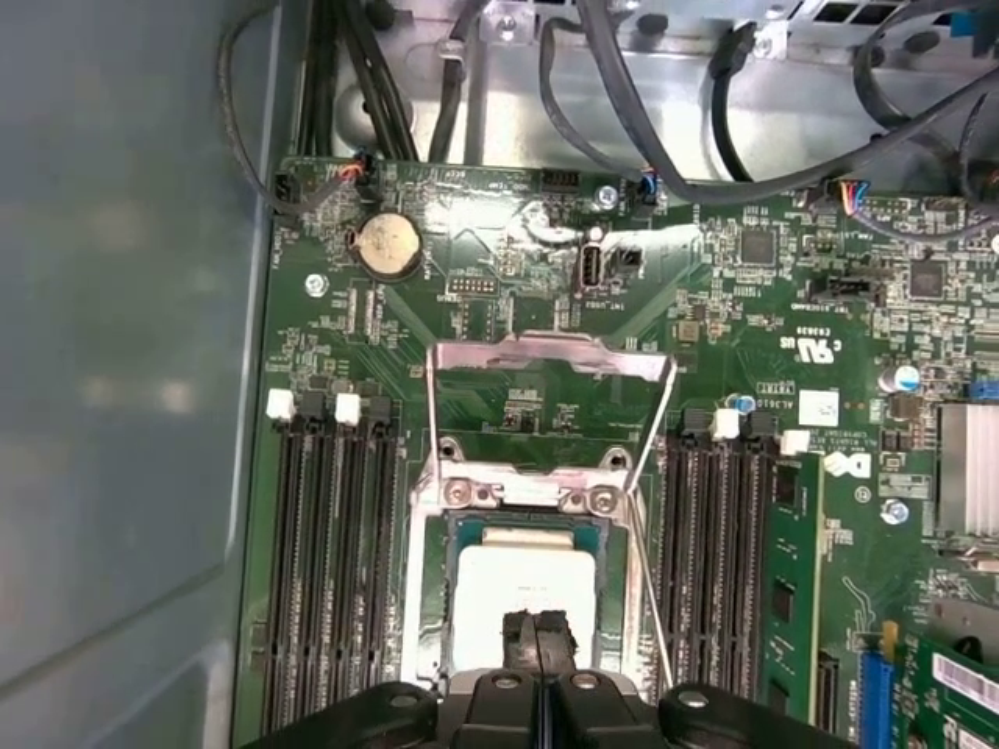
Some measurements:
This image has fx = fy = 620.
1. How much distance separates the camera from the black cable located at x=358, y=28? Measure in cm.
21.6
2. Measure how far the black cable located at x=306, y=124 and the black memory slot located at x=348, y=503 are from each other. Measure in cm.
13.5
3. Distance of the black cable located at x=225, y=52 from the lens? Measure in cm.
16.6
